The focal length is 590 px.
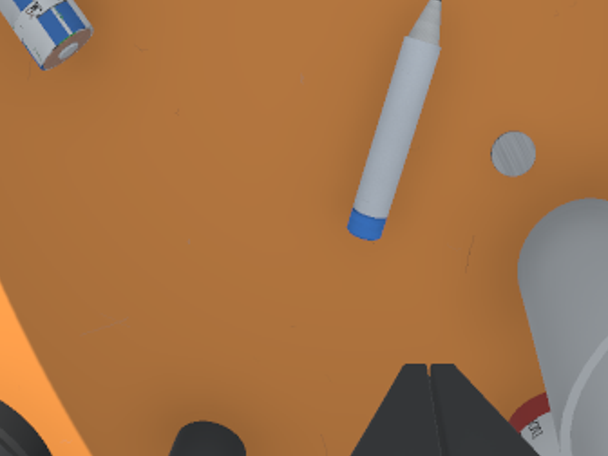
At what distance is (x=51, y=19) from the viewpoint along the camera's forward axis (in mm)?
197

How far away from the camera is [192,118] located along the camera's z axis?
229 mm

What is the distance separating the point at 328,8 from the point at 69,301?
0.574 ft

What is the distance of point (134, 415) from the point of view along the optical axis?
28.3cm

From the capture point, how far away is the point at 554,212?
22.3 centimetres

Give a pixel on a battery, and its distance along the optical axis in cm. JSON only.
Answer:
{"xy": [35, 2], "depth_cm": 19.5}

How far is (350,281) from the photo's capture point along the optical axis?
24.6 cm

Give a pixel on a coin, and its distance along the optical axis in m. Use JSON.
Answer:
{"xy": [513, 152], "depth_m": 0.219}

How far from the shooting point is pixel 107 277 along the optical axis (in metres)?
0.26

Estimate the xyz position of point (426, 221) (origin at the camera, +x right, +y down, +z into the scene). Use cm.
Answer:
(4.9, -0.2, 23.4)

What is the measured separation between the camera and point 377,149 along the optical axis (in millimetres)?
214

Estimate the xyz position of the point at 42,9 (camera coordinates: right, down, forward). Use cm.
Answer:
(-9.9, -7.9, 19.6)

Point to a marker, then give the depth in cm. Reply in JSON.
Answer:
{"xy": [397, 123], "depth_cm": 20.8}

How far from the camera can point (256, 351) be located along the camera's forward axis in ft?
0.86

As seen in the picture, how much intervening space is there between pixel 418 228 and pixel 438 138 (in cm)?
3.8
